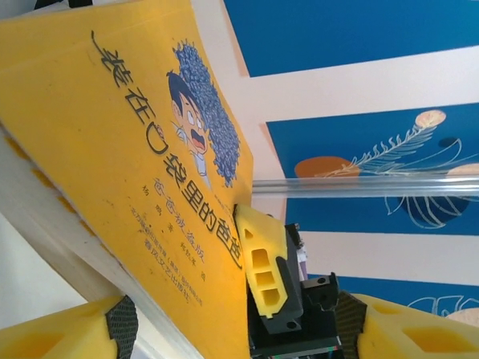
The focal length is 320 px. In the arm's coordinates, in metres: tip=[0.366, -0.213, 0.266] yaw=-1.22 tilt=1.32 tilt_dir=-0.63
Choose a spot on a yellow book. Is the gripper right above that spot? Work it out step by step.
Yellow book: at (94, 144)
Spot straight below the gripper: (176, 305)
Offset right in the picture ≈ -0.026 m
Offset up in the picture ≈ 0.047 m
Picture right, in the arm's axes = (cos(yaw), sin(yaw)) = (cos(-1.22), sin(-1.22)) = (0.344, -0.939)
Picture up, in the arm's axes = (-sin(yaw), cos(yaw)) = (0.939, 0.344)
Move = offset right * picture right + offset up * picture up = -0.026 * (0.344, -0.939) + 0.047 * (0.939, 0.344) = (0.035, 0.041) m
New position = tip + move = (0.366, -0.213) + (0.035, 0.041) = (0.401, -0.172) m
Distance to move = sqrt(0.035^2 + 0.041^2) = 0.054 m
Lined up (within 0.02 m)? 0.054 >= 0.02, so no
